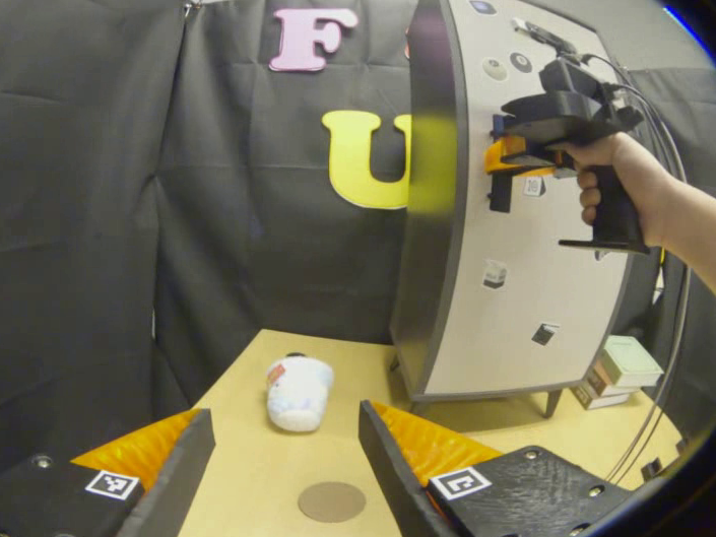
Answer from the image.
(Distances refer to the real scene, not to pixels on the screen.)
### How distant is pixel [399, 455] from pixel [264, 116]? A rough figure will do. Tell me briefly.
Pixel [264, 116] and pixel [399, 455] sit about 92 cm from each other.

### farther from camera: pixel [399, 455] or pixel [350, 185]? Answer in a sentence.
Checking pixel [399, 455] against pixel [350, 185], the farther from the camera turns out to be pixel [350, 185].

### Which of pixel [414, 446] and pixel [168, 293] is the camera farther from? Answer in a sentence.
In this photo, of pixel [414, 446] and pixel [168, 293], the more distant one is pixel [168, 293].

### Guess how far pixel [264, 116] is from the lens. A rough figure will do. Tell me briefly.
The camera sees pixel [264, 116] at a depth of 78 cm.

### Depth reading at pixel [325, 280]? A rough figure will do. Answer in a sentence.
From the viewpoint of this photo, pixel [325, 280] is 90 cm away.

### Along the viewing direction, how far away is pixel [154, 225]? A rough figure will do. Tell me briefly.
From the lens, pixel [154, 225] is about 84 cm away.

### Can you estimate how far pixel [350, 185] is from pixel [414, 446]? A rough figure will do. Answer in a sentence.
The actual distance between pixel [414, 446] and pixel [350, 185] is close to 80 cm.

